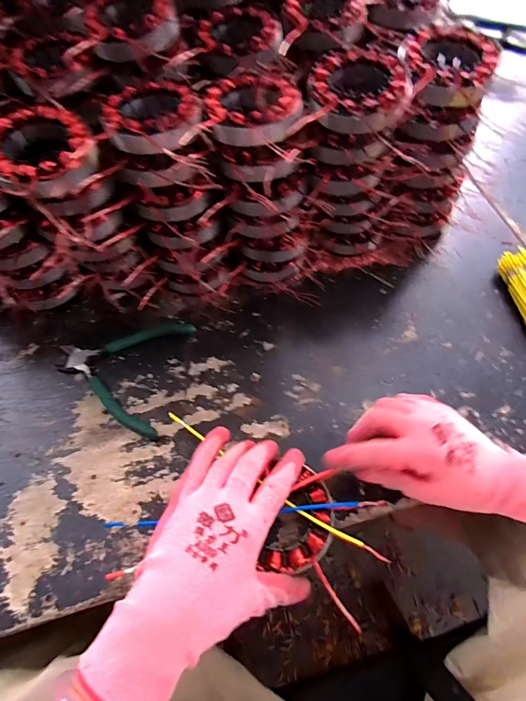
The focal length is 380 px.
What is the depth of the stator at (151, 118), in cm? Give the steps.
Opposite edges: (101, 118), (201, 118)
True size parallel to the image plane ~ 9.0 cm
Apparent size = 201 - 101 = 100 px
Distance = focal length * true size / apparent size = 380 * 9.0 / 100 = 34.2 cm
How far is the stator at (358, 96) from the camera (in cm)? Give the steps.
Opposite edges: (306, 89), (411, 89)
True size parallel to the image plane ~ 9.5 cm
Apparent size = 411 - 306 = 105 px
Distance = focal length * true size / apparent size = 380 * 9.5 / 105 = 34.4 cm
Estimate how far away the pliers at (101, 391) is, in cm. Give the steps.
Opposite edges: (186, 323), (147, 439)
True size parallel to the image plane ~ 13.2 cm
Apparent size = sqrt((186 - 147)**2 + (439 - 323)**2) = 122 px
Distance = focal length * true size / apparent size = 380 * 13.2 / 122 = 41.1 cm
